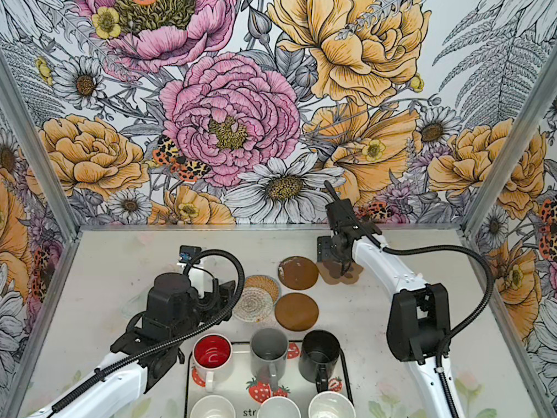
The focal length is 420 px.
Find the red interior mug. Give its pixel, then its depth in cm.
(211, 352), 94.9 cm
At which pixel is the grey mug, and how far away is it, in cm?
(268, 353), 93.6 cm
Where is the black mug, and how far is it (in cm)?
(319, 353), 94.8 cm
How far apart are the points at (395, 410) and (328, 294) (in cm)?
33.0
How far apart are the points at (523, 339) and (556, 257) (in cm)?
23.5
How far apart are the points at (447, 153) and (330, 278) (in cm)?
45.0
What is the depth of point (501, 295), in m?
1.146
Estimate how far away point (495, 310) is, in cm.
108.8
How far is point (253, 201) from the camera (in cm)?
122.0
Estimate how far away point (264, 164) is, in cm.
112.3
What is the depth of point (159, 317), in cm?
63.3
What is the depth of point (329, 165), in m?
1.127
